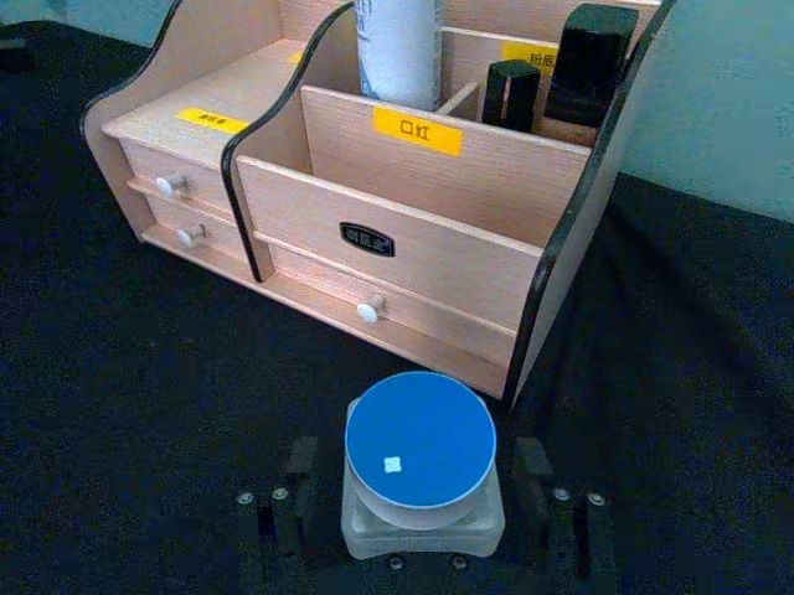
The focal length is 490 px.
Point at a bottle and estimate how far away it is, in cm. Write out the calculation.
Position in the image: (398, 30)
Edge pixels: (359, 55), (439, 55)
Span in pixels = 439 − 359 = 80 px
Physical span ≈ 4.2 cm
Depth = focal length × physical span ÷ span in pixels = 490 × 4.2 ÷ 80 = 25.7 cm
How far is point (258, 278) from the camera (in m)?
0.297
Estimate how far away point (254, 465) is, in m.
0.226
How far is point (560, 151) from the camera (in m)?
0.215
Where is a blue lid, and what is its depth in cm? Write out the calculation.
Position in the image: (419, 439)
Edge pixels: (346, 440), (495, 440)
Span in pixels = 495 − 346 = 149 px
Physical span ≈ 5.1 cm
Depth = focal length × physical span ÷ span in pixels = 490 × 5.1 ÷ 149 = 16.8 cm
